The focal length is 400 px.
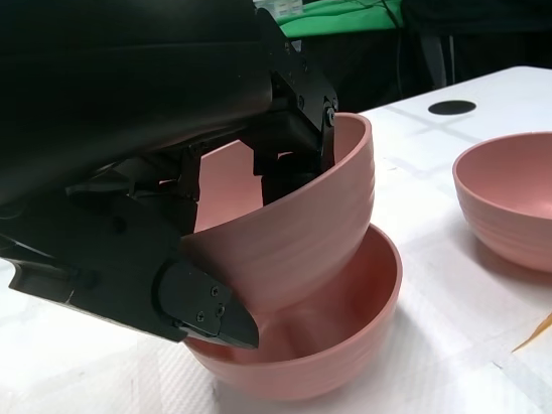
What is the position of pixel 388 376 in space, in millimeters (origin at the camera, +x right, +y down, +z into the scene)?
(59, 89, 206)

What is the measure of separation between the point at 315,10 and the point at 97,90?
970mm

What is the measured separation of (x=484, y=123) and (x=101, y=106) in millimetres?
484

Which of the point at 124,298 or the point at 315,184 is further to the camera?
the point at 315,184

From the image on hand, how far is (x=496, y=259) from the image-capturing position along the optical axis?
26.5cm

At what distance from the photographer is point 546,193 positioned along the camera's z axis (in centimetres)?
28.8

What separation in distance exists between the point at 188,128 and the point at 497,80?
0.64m

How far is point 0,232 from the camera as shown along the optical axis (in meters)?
0.07

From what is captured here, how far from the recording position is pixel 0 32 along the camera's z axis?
5.4cm

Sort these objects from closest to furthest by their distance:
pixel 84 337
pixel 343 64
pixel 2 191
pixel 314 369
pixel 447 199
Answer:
pixel 2 191, pixel 314 369, pixel 84 337, pixel 447 199, pixel 343 64

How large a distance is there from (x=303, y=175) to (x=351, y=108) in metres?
0.79

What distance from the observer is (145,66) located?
6.9 cm

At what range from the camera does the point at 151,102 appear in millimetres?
71

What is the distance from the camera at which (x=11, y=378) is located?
0.25 m

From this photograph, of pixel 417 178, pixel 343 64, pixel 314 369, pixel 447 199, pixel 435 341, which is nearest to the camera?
pixel 314 369

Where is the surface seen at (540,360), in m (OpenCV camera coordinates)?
(0.133, 0.077, 0.197)

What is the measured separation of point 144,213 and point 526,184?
0.949 ft

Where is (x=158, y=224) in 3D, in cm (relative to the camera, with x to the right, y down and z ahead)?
(-3.0, 0.4, 10.4)

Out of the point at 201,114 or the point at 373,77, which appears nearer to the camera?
the point at 201,114

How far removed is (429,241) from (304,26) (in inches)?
25.67

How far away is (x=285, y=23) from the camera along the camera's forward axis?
0.82m

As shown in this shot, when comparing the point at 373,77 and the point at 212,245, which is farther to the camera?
the point at 373,77

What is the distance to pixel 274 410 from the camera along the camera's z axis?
0.20m
